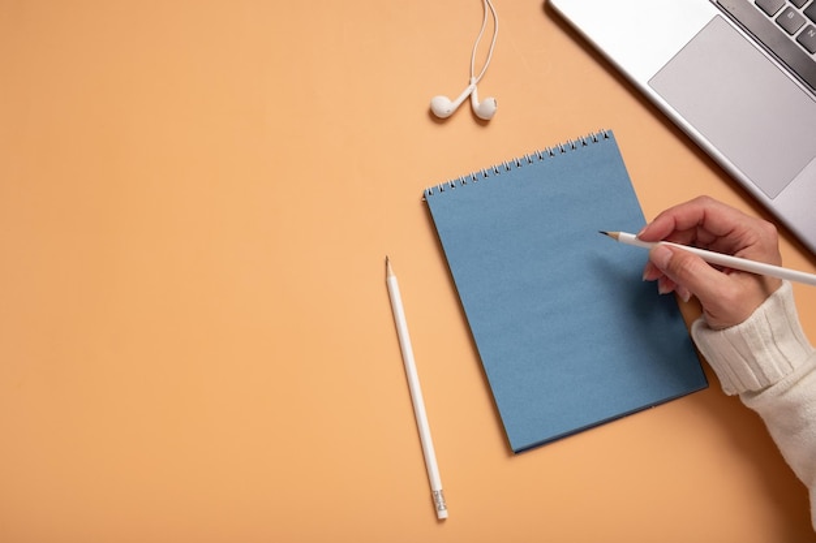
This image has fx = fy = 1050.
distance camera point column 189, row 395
77.1 cm.
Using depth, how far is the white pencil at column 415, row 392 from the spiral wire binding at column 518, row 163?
18.5 cm.
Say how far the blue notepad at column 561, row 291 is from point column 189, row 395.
28.2 cm.
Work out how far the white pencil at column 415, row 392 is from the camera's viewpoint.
75.2 cm.
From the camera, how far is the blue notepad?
75.6 cm.
